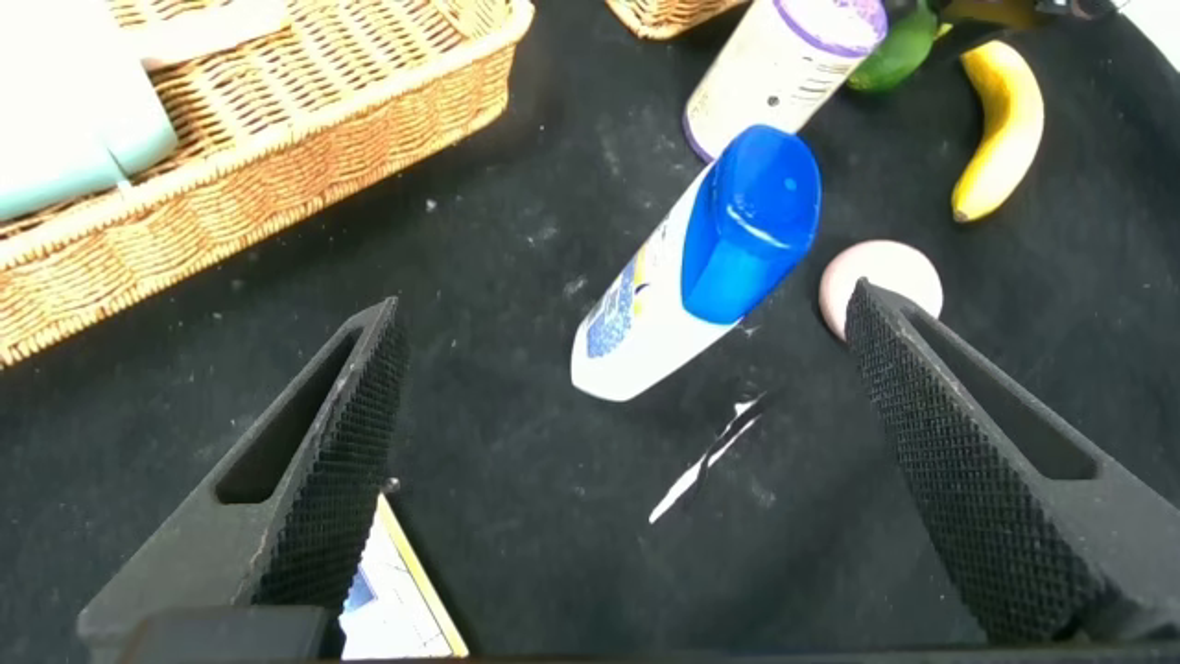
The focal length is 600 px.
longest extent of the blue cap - 2.4 inches
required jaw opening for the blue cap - 1.4 inches
